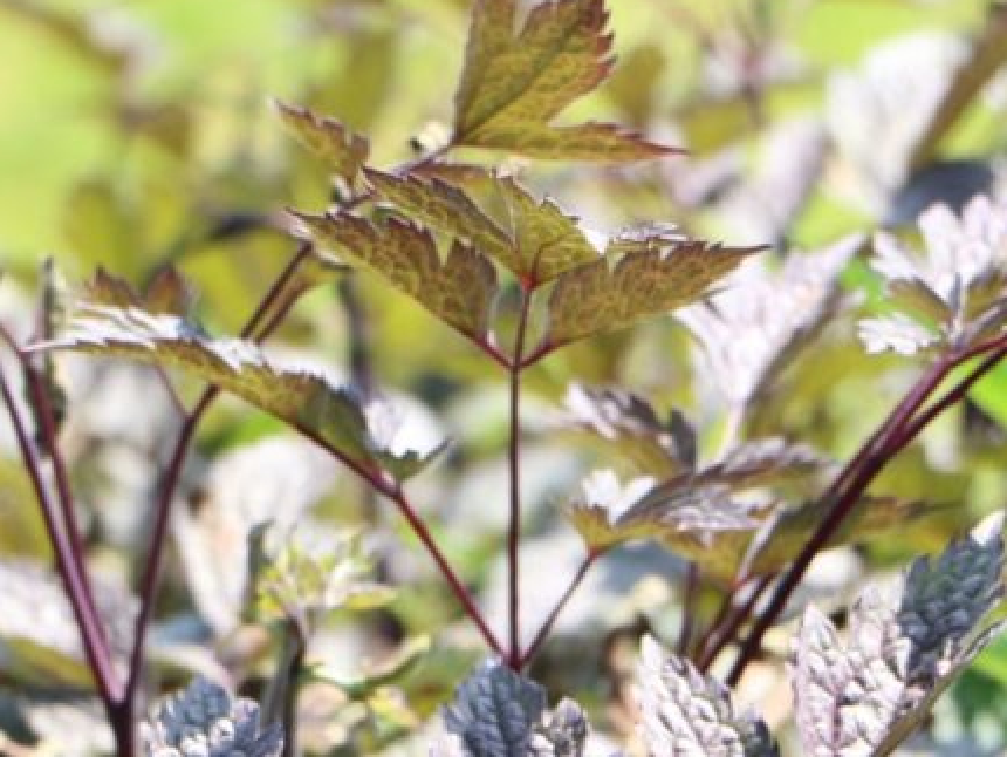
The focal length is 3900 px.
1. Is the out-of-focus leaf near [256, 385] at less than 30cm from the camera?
No.
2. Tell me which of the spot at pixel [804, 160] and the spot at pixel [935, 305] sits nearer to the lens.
The spot at pixel [935, 305].
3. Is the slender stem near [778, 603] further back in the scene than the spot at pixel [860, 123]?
No.
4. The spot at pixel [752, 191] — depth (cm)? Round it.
101cm.
